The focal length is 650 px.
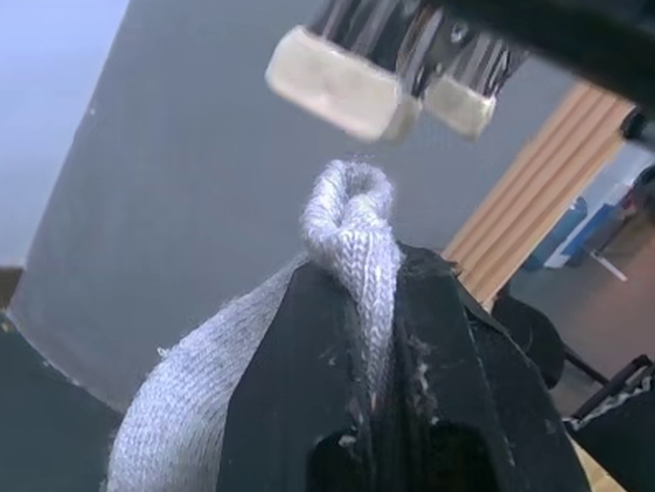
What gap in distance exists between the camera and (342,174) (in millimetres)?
106

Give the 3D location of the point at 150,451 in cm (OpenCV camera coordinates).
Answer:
(-2.3, 2.7, 8.4)

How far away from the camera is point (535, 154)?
0.41 metres

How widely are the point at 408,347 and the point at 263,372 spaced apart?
16 mm

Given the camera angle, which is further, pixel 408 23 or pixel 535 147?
pixel 535 147

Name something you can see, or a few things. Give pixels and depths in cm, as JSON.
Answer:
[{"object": "sock", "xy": [195, 400], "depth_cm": 8.6}]

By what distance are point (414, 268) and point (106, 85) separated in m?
0.91

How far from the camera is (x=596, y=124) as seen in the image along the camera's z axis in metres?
0.39

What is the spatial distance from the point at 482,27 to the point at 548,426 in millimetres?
47

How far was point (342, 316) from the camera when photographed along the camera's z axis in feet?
0.24

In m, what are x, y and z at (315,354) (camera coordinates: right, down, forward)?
(-0.001, 0.011, 0.069)

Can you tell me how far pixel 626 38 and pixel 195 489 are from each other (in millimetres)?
74

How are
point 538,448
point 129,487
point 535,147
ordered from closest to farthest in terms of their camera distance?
point 538,448 → point 129,487 → point 535,147

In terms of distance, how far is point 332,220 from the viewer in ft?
0.30

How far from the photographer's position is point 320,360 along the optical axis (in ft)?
0.22

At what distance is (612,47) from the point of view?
7.2 cm

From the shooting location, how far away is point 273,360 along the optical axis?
7.1 cm

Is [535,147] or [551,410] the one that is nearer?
[551,410]
